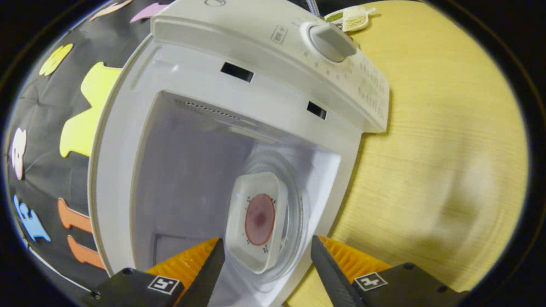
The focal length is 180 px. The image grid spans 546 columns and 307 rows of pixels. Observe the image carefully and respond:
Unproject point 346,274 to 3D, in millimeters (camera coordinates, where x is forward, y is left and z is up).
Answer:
(76, -47, -81)

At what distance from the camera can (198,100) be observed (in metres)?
0.10

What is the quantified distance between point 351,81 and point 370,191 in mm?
136

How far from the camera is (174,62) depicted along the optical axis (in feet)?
0.29

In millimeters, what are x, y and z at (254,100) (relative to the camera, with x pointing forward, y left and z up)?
(123, 13, 44)

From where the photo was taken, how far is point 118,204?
0.266 feet

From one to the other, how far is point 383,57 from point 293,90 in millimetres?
203

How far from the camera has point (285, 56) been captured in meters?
0.09

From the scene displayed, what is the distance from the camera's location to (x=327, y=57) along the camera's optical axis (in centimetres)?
10.6

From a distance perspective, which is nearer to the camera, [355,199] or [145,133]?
[145,133]

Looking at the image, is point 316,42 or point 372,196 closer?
point 316,42

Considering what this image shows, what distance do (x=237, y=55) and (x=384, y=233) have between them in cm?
22.5

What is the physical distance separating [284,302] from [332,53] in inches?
14.63

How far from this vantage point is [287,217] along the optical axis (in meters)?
0.21

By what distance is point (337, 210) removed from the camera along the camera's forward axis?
18.7 centimetres

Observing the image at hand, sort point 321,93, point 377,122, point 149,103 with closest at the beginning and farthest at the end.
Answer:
point 149,103 → point 321,93 → point 377,122

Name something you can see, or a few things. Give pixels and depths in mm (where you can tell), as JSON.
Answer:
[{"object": "clear glass turntable", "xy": [300, 211]}, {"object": "white microwave oven", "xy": [258, 50], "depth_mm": 92}]

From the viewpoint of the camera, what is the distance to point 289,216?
0.21 meters
